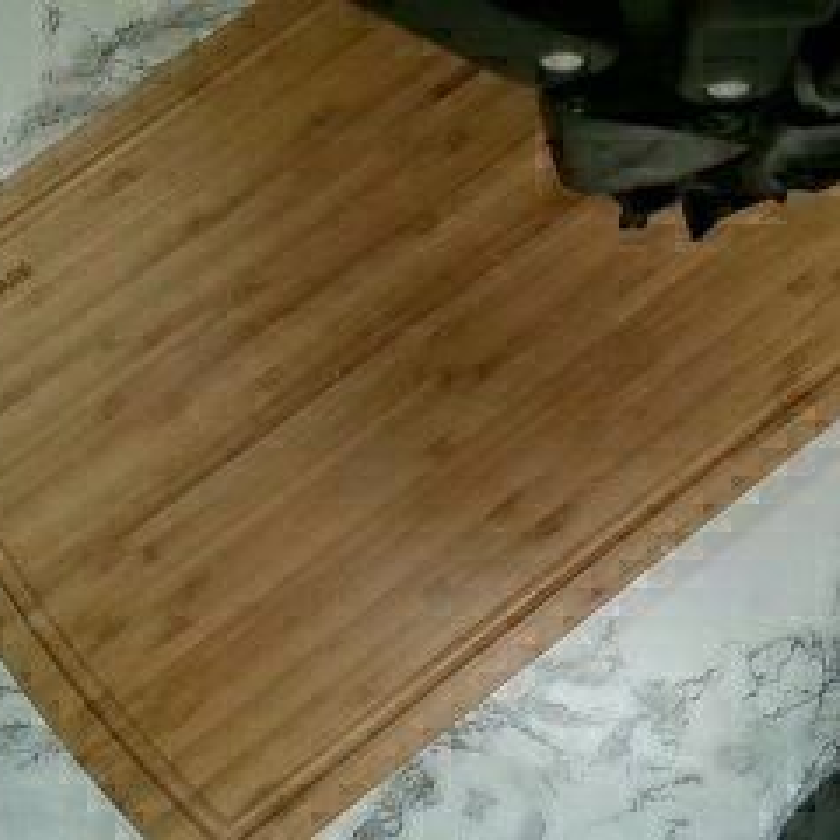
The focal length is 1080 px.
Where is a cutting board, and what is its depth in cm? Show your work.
Pixel: (390, 456)
Edge pixels: (183, 57), (610, 594)
Size in pixels = √((610 - 183)² + (594 - 57)²) = 686 px
True size ≈ 29.3 cm
Depth = focal length × true size / size in pixels = 1080 × 29.3 / 686 = 46.1 cm
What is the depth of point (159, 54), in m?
0.492
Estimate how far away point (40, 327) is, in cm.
45.1
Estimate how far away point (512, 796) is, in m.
0.413
